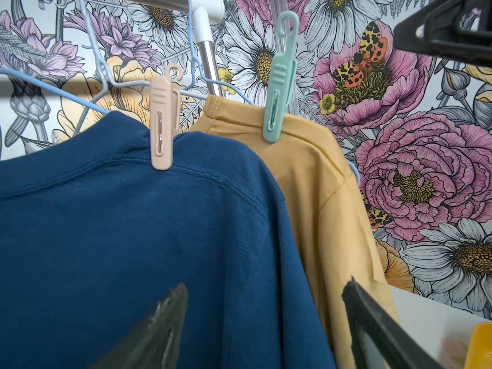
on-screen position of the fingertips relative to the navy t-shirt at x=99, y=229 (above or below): below
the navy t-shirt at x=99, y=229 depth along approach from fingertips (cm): 6.1
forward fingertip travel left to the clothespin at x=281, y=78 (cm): 8.4
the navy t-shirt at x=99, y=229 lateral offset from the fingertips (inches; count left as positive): 5.0
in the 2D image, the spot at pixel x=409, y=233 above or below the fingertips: above
